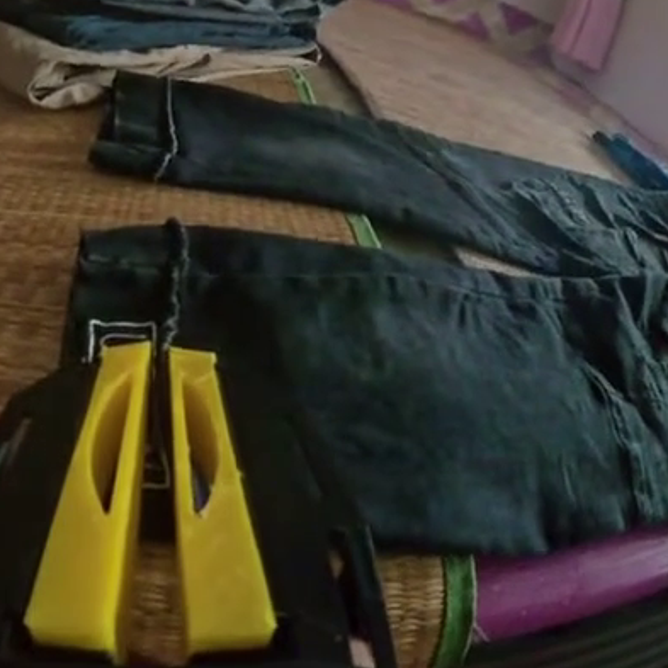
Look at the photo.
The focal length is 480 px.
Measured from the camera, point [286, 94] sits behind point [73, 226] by 0.27 m.
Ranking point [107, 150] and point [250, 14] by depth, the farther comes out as point [250, 14].
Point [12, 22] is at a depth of 0.31 m.
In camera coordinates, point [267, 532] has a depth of 0.08 m.
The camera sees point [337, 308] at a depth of 0.25 m.
